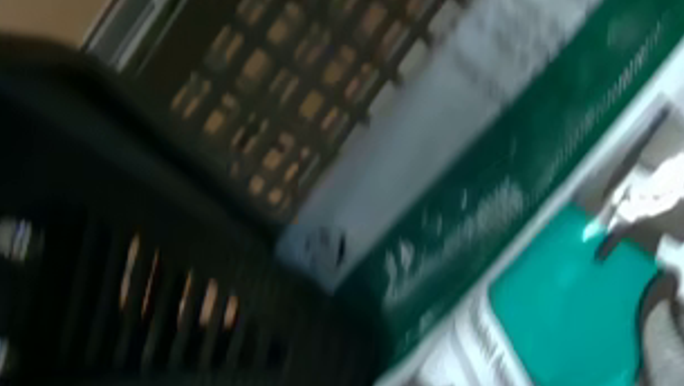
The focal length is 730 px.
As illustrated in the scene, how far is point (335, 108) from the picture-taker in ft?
1.710

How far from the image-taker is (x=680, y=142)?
0.262ft

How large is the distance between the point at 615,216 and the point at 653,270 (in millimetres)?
10

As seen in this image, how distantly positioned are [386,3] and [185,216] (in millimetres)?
409

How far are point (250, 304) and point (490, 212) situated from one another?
0.146ft

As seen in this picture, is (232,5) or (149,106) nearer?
(149,106)

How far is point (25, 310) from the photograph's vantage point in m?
0.123

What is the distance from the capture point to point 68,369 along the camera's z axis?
0.126 m

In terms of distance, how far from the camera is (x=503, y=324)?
94mm

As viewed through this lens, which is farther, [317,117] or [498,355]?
[317,117]

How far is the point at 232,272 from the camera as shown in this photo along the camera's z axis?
124 mm

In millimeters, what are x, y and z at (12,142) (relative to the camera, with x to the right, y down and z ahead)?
(-49, -7, 117)

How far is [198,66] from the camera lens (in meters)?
0.477

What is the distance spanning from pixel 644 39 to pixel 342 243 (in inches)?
2.44

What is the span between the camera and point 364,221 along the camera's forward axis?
12.8 cm

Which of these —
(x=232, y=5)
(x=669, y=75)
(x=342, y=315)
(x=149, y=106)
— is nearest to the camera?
(x=669, y=75)

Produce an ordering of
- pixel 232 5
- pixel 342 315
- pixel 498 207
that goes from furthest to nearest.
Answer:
pixel 232 5 > pixel 342 315 > pixel 498 207

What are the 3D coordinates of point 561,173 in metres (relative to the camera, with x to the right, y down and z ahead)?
(0.030, -0.003, 0.096)

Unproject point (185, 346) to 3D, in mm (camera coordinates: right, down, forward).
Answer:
(-26, 26, 126)

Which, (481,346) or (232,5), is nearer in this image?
(481,346)

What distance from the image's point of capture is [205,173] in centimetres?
14.4

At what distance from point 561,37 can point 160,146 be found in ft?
0.257

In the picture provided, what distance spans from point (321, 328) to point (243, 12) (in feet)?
1.245
